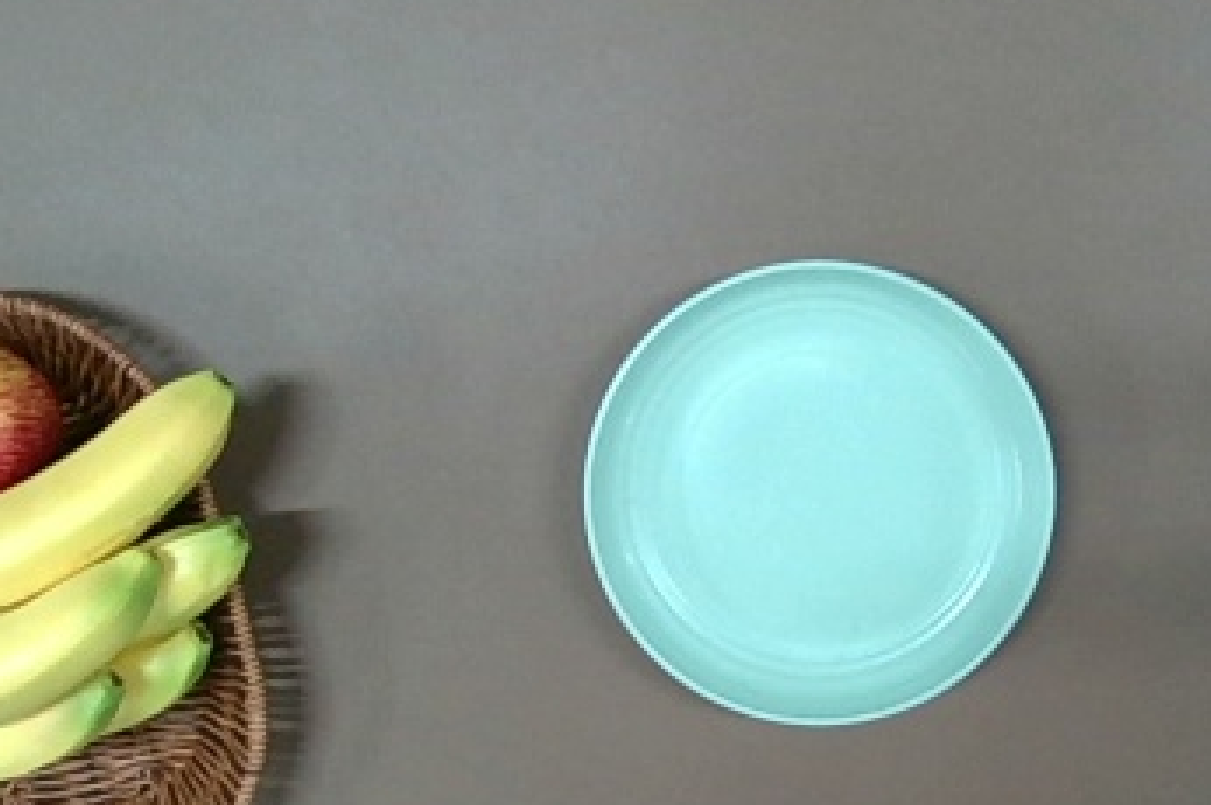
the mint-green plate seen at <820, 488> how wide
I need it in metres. Best guess: 0.198 metres.
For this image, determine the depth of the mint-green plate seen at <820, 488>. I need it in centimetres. 59.1 centimetres from the camera.
